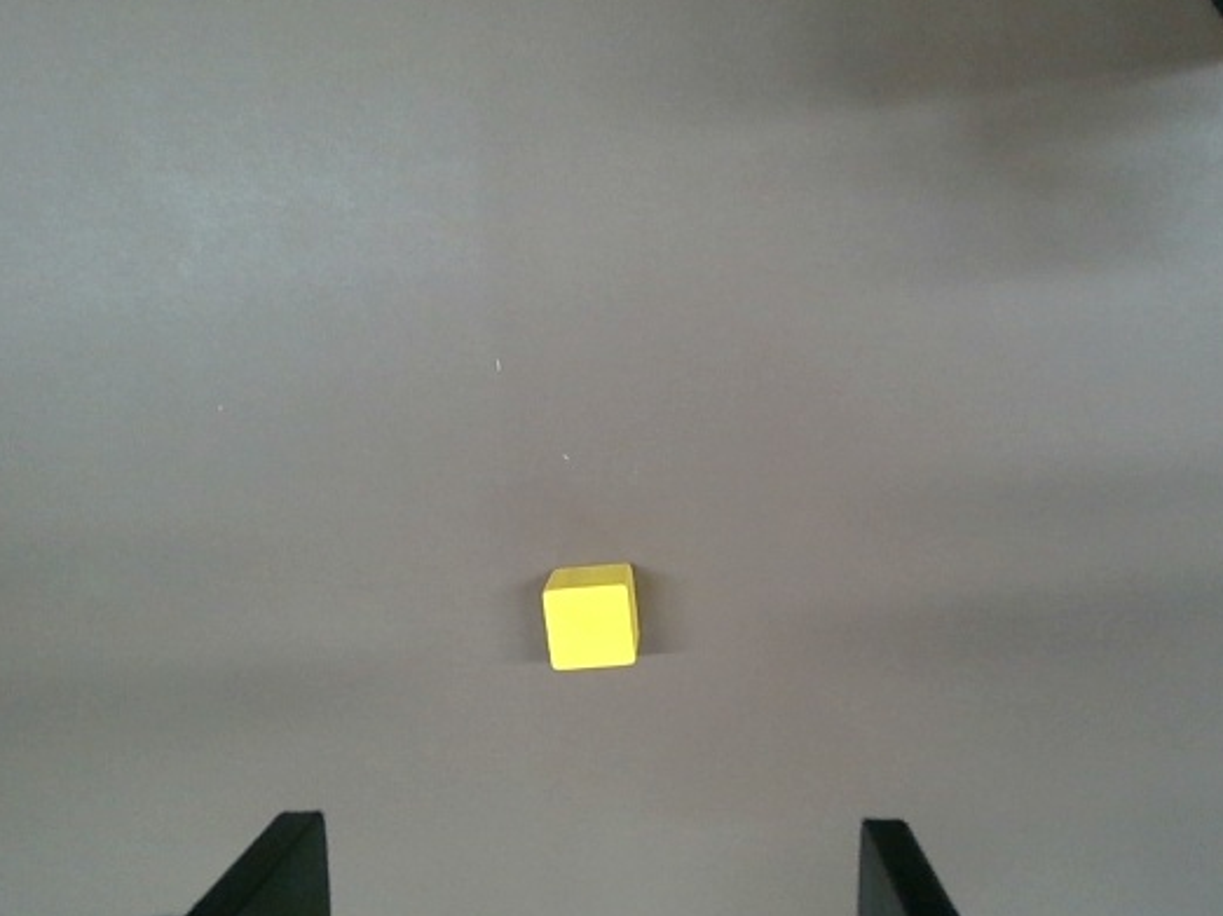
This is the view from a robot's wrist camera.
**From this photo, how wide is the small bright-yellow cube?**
5.1 centimeters.

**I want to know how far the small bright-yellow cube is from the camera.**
51.3 centimeters.

